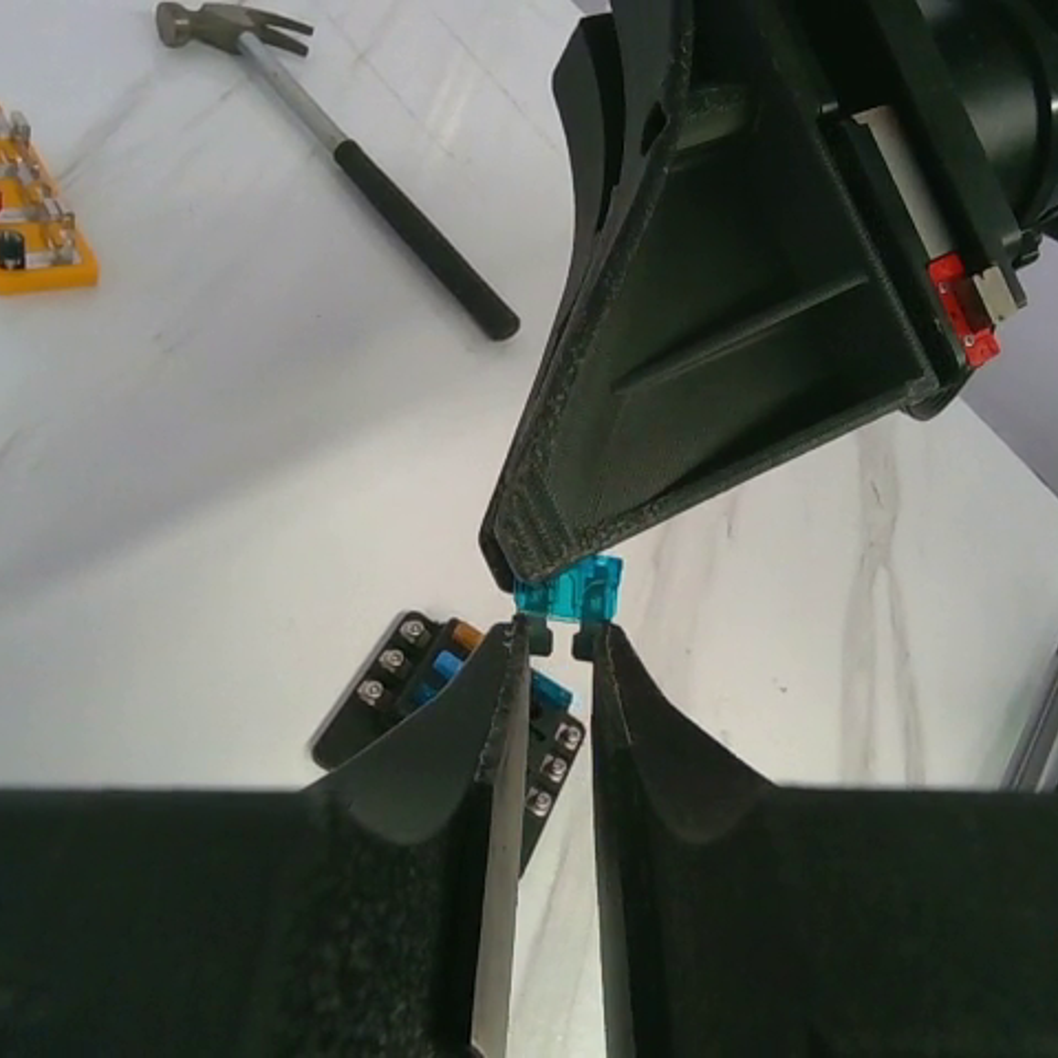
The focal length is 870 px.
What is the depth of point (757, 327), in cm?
15.1
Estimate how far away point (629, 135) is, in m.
0.153
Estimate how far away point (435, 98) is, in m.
0.514
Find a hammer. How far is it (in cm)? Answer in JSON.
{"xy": [351, 166], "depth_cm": 43.7}
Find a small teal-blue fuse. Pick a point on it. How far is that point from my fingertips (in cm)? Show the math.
Where the fingertips would meet: at (524, 636), depth: about 15.0 cm
Small teal-blue fuse: at (574, 591), depth: about 14.8 cm
Forward = object depth - fingertip depth = 14.8 - 15.0 = -0.2 cm
Right of the fingertips: about 0.8 cm
Down from the fingertips: about -0.8 cm
Total distance = sqrt(forward^2 + right^2 + down^2) = sqrt((-0.2)^2 + 0.8^2 + (-0.8)^2) = 1.1 cm
